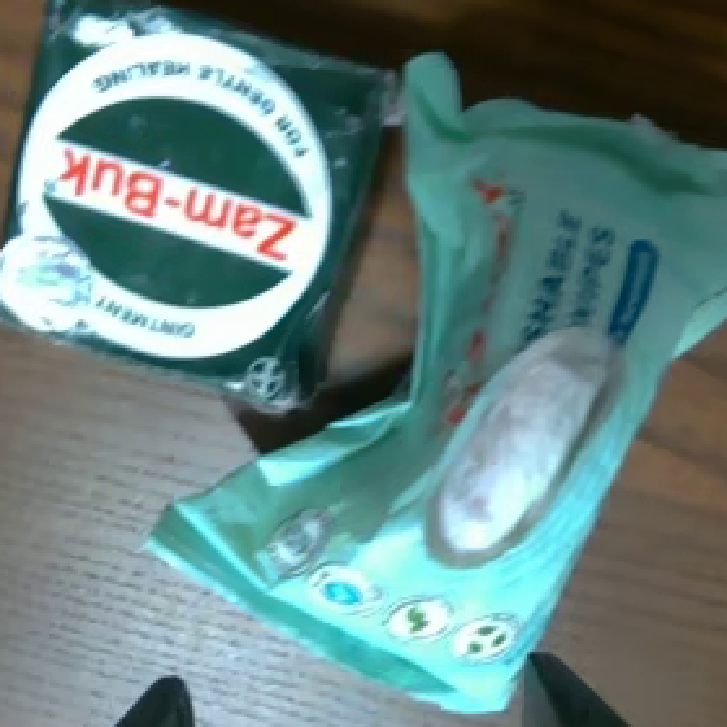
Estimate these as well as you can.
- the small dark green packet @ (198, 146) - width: 6.0 cm.
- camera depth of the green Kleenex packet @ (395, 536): 14.3 cm.
